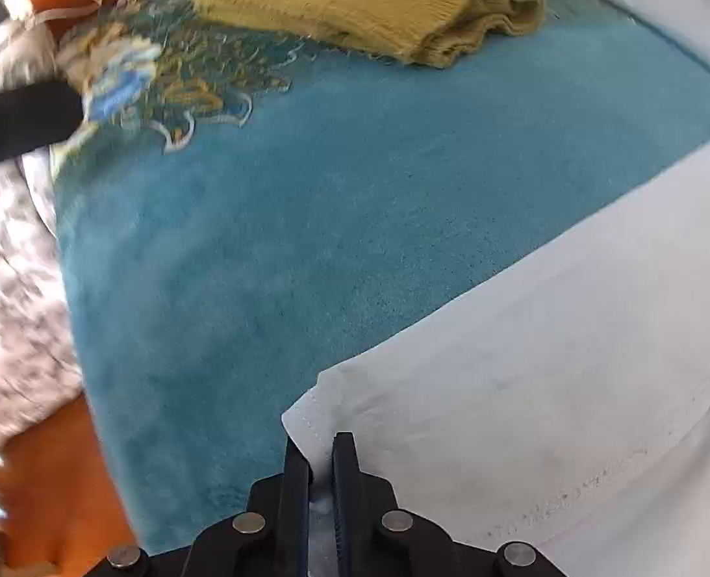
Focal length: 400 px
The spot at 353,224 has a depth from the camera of 7 inches.
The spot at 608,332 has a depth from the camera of 6 inches.
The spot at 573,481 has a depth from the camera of 5 inches.
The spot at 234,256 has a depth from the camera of 7 inches.
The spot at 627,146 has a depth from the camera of 8 inches.
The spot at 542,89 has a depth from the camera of 9 inches.
